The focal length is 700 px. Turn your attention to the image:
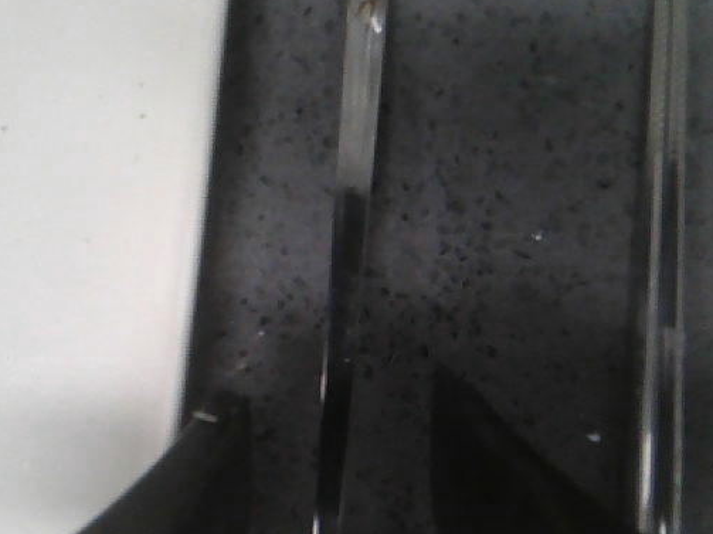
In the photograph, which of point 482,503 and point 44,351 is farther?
point 44,351

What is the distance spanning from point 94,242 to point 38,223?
1.2 cm

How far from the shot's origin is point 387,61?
14.7 centimetres

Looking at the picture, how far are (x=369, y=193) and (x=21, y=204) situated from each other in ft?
0.234

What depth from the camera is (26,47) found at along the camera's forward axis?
0.142 metres

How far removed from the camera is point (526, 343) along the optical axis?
0.484 feet

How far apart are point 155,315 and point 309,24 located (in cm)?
6.9

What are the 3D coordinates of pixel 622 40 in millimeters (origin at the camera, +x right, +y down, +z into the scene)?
(56, -48, 150)

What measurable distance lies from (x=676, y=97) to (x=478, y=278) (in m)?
0.056

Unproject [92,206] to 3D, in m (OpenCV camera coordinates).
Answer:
(-0.054, -0.013, 0.142)

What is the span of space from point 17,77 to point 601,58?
0.400 ft

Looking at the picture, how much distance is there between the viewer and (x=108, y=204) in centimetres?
14.2

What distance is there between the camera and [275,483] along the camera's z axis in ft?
0.473

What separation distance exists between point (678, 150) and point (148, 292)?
4.47 inches

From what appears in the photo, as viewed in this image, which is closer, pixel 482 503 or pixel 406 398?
pixel 482 503

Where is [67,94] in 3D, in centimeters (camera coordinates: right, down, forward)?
(-6.0, -3.6, 14.2)

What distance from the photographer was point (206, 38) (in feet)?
0.451

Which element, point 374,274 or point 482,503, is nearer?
point 482,503

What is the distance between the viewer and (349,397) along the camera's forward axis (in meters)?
0.145

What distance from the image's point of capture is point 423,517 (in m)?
0.146

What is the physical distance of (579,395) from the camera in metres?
0.148
